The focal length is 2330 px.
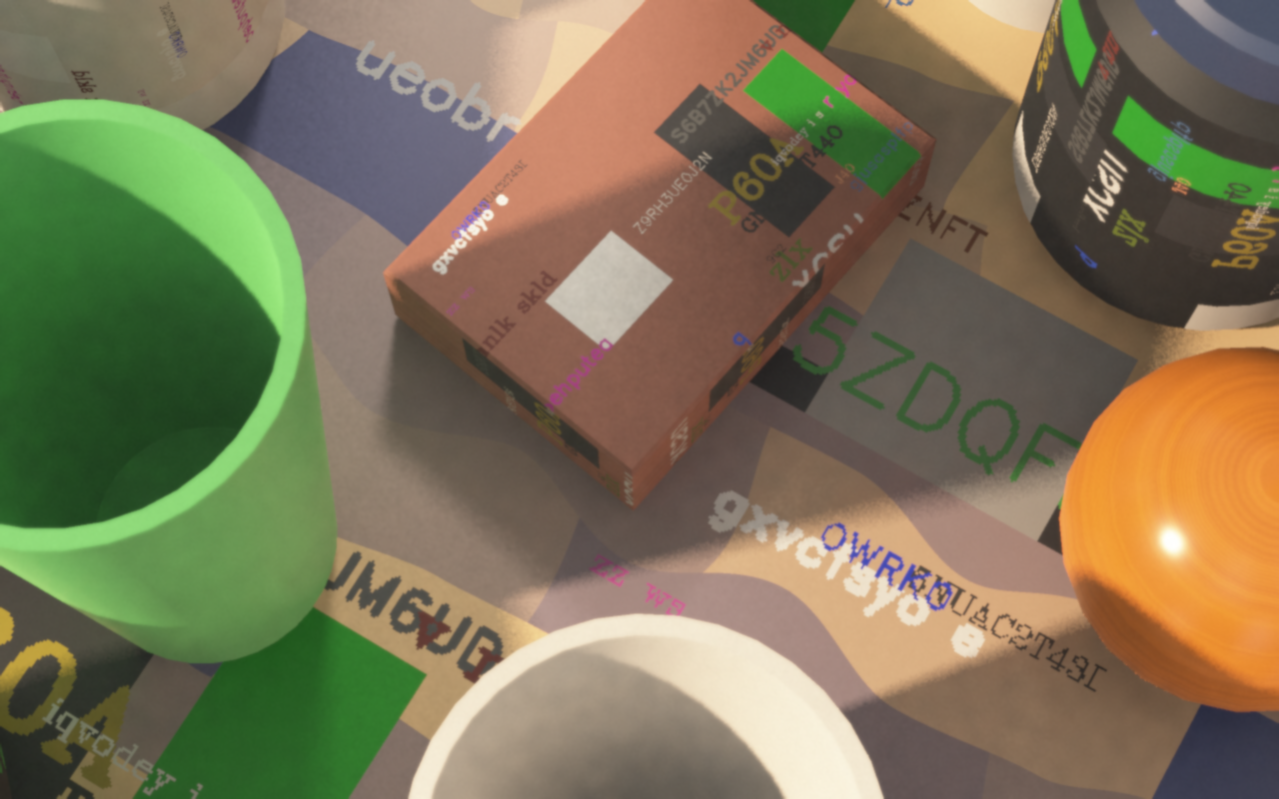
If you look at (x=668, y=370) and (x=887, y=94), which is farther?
(x=887, y=94)

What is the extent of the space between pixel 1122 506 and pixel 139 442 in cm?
17.5

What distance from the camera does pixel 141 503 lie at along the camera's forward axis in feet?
1.383

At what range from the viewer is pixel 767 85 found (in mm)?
428

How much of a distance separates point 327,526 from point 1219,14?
0.169 m

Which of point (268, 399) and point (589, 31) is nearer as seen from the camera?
point (268, 399)

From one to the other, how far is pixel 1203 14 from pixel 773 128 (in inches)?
4.01

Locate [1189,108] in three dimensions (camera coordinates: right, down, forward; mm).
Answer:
(84, -45, 358)

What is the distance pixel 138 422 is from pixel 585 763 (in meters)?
0.106

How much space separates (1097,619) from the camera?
1.274ft

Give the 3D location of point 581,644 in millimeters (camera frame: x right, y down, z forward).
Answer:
(-8, 34, 327)

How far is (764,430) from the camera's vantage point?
43.0cm

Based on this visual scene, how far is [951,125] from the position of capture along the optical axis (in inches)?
17.71

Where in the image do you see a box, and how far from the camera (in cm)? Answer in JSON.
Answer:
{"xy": [659, 233], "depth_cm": 41.8}

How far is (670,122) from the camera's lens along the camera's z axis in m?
0.426

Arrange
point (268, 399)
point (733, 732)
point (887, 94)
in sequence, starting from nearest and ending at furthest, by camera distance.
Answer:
point (268, 399), point (733, 732), point (887, 94)

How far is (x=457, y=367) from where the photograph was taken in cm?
43.4

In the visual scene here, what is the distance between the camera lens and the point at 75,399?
39.6 cm
